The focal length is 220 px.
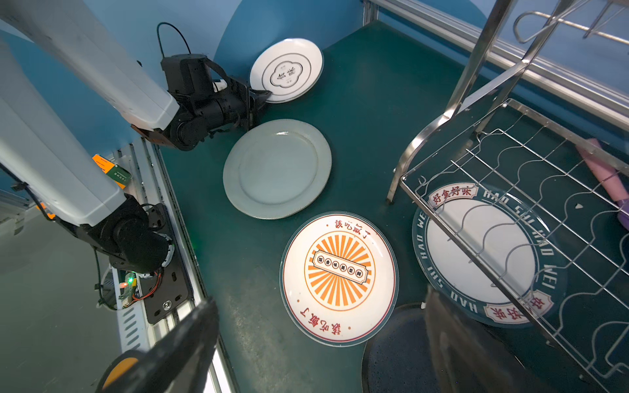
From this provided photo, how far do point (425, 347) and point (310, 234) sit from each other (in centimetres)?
21.6

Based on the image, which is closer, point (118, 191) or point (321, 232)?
point (118, 191)

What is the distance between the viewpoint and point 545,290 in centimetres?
30.1

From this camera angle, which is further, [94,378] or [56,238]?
[56,238]

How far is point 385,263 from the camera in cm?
34.4

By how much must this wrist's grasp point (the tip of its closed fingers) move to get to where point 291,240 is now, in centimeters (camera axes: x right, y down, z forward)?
(-4.1, 4.5, 28.1)

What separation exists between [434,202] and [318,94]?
35.7cm

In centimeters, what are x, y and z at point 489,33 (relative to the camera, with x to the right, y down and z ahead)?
(16.1, -12.7, 20.6)

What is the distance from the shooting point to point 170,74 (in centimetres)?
34.6

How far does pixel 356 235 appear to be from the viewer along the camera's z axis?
0.37 metres

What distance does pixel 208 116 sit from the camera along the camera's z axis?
37.8cm

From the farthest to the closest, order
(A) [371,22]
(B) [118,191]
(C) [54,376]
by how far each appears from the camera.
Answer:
1. (A) [371,22]
2. (C) [54,376]
3. (B) [118,191]

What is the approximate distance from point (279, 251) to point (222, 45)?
1.529 ft

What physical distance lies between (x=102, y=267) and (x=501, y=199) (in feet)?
2.32

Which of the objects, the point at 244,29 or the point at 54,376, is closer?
the point at 54,376

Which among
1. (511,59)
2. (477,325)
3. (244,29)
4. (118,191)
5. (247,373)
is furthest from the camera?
(244,29)

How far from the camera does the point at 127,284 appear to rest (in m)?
0.38

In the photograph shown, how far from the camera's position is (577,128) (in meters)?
0.41

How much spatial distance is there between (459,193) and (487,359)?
36.9cm

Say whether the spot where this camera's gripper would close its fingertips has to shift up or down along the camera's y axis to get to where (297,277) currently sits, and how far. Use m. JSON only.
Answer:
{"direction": "down", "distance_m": 0.096}

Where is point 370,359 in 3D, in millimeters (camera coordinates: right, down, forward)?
(71, 223, 293)

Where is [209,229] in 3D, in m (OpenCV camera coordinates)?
(-0.204, 0.089, 0.423)

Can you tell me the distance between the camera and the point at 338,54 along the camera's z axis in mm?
625

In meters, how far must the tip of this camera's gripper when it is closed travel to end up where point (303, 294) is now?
0.27

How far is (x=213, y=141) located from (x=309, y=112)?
24.0cm

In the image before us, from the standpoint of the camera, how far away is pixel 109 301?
373 mm

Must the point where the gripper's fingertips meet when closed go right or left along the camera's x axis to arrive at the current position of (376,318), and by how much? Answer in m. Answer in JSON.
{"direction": "right", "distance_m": 0.085}
